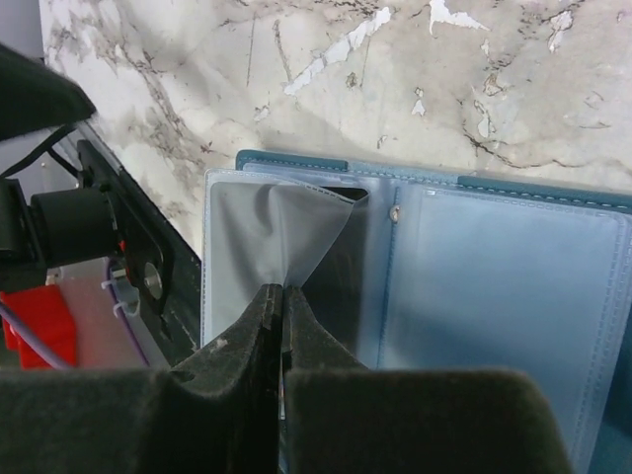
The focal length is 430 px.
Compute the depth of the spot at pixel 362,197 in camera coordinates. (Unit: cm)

14.8 cm

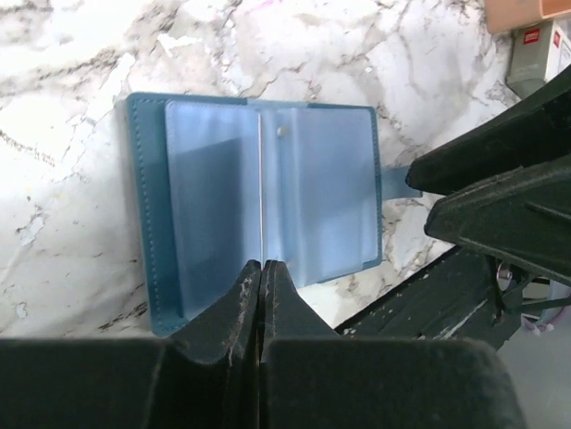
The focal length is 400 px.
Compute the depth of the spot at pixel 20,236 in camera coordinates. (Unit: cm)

14.6 cm

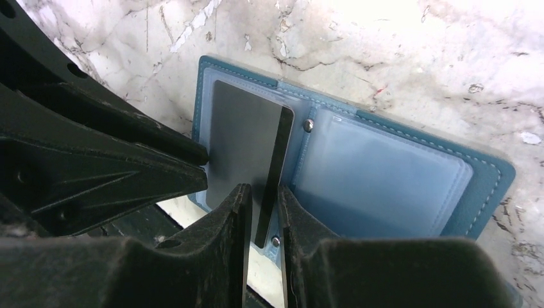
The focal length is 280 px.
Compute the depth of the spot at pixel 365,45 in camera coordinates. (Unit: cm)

11.4 cm

